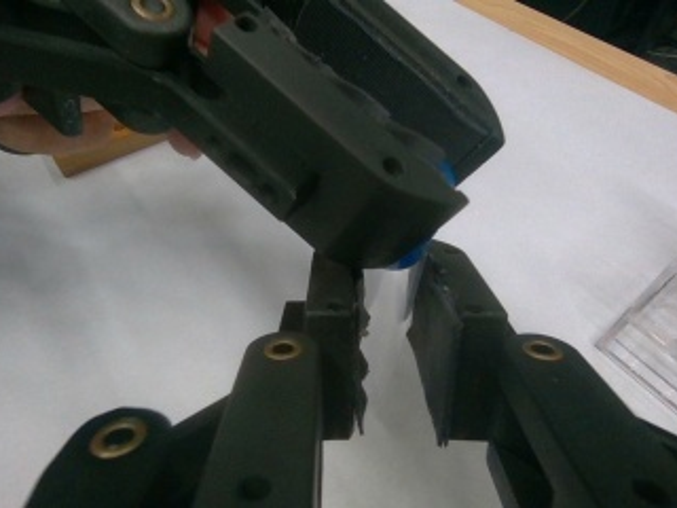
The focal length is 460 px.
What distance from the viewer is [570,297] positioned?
24.5cm

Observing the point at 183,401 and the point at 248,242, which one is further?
the point at 248,242

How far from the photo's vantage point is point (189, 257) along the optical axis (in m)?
0.26

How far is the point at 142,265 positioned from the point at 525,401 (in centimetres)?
23.6

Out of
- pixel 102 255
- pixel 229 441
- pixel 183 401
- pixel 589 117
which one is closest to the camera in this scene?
pixel 229 441

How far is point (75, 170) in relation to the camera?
29.8 centimetres

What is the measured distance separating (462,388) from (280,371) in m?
0.03

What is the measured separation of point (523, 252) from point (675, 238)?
3.78 inches

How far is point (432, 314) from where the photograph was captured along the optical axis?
0.282ft

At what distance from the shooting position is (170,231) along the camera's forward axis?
0.889 feet

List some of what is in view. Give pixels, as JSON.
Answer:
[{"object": "blue cap", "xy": [411, 257]}]

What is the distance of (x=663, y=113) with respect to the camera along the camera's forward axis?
13.85 inches

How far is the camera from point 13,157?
310 millimetres

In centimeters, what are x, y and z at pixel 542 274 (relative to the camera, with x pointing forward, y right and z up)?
(25.5, 11.3, -1.1)

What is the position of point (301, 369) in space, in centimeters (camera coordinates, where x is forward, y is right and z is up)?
(6.6, -0.5, -1.6)

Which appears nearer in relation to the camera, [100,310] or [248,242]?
[100,310]

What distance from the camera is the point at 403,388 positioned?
0.21m
